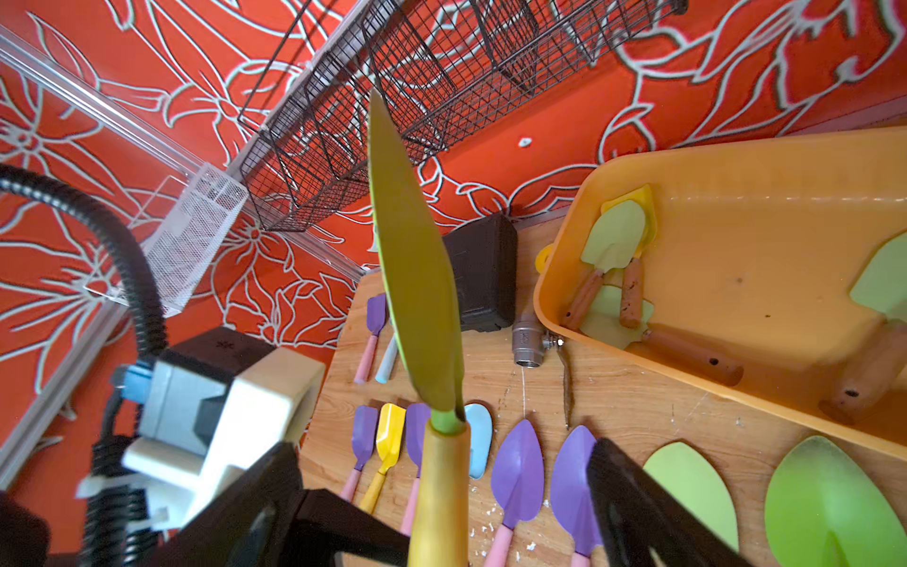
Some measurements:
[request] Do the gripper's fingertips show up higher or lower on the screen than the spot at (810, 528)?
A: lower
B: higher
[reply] B: higher
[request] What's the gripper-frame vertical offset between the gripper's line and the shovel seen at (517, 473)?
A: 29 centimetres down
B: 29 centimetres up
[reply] A: 29 centimetres down
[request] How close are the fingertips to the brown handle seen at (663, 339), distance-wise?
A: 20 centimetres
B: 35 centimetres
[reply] B: 35 centimetres
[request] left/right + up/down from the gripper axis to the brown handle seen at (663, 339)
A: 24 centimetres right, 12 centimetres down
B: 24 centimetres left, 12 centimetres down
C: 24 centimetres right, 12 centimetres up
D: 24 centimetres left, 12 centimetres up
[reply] A: 24 centimetres right, 12 centimetres down
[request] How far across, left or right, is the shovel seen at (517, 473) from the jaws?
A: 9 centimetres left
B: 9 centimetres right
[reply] B: 9 centimetres right
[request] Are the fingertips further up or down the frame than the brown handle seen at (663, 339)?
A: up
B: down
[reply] B: down
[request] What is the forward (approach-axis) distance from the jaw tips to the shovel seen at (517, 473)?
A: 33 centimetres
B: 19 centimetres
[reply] B: 19 centimetres
